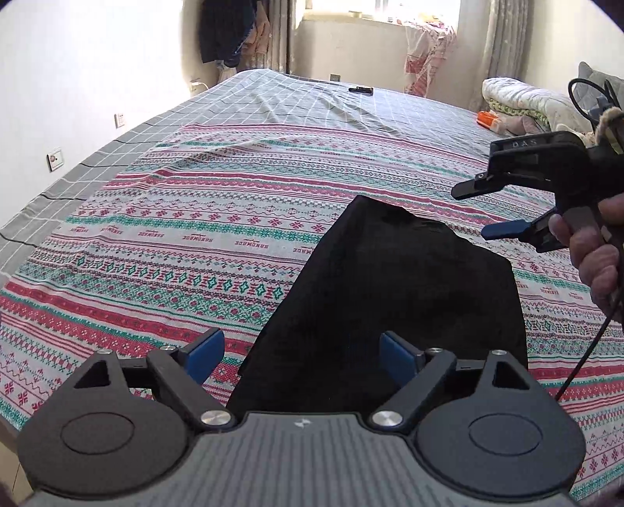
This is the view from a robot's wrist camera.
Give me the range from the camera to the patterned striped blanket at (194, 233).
351 mm from the camera.
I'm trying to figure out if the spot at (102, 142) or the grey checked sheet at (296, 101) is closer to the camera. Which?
The grey checked sheet at (296, 101) is closer.
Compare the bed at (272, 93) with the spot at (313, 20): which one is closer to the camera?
I'd say the bed at (272, 93).
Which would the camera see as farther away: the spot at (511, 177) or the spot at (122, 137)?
The spot at (122, 137) is further away.
